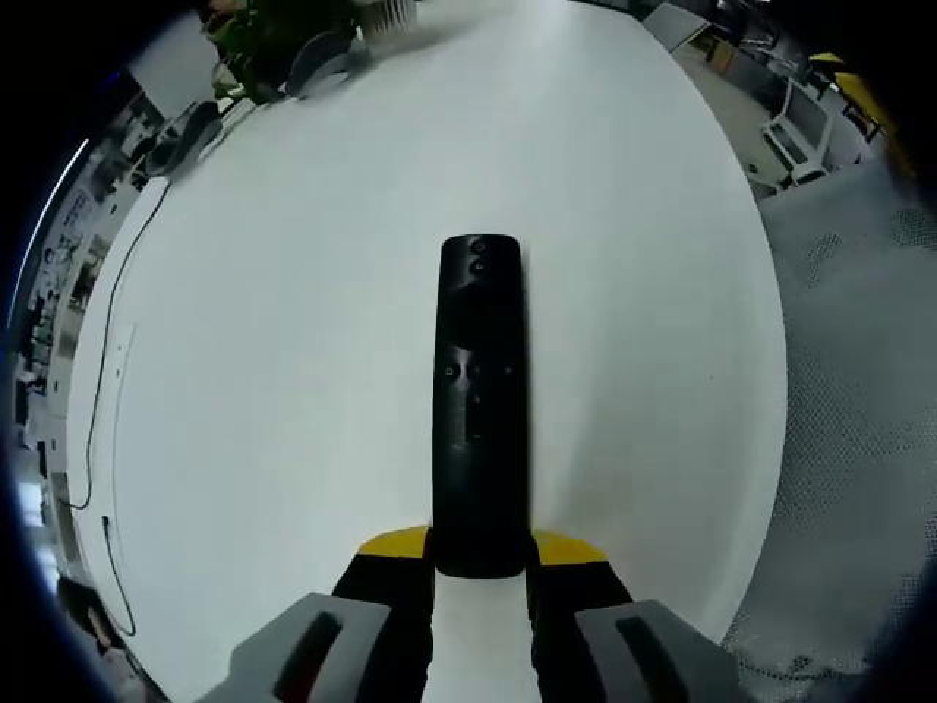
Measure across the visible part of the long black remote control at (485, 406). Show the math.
True span ~ 3.6 cm
Edges: (434, 406), (527, 406)
Span in the image = 527 - 434 = 93 px
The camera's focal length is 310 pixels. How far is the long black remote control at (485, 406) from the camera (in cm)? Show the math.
Distance from the camera = focal length * true span / span in the image = 310 * 3.6 / 93 = 12.0 cm
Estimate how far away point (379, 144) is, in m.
0.180
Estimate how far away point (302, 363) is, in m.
0.146
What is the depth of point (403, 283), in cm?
15.2
